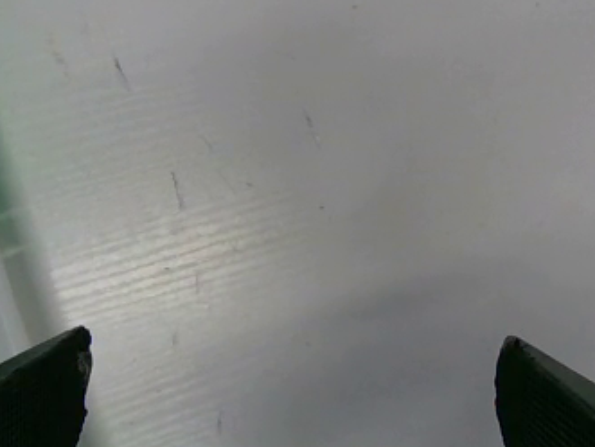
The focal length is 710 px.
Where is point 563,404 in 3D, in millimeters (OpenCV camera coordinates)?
(41, 28, 105)

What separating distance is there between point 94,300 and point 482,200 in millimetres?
175

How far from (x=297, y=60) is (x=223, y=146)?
50mm

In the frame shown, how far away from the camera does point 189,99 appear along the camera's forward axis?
1.024 feet

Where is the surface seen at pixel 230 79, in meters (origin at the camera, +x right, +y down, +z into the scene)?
(-0.029, -0.063, 0.313)

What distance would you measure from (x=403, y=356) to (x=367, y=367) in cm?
1.6

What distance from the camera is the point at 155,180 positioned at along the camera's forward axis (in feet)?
1.011

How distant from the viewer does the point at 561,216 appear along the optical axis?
0.311m

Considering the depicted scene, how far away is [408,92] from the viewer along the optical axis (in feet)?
1.032

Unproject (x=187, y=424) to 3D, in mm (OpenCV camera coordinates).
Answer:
(-47, 86, 298)

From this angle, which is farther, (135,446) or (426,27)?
(426,27)

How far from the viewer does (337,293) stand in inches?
12.02

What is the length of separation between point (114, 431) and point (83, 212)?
9.5 cm

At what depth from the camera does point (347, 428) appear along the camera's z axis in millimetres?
300

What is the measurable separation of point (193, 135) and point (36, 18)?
0.280 ft

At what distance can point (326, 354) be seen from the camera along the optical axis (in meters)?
0.303

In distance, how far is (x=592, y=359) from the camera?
305 mm

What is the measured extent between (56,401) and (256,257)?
0.584 feet

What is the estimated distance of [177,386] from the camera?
11.80 inches
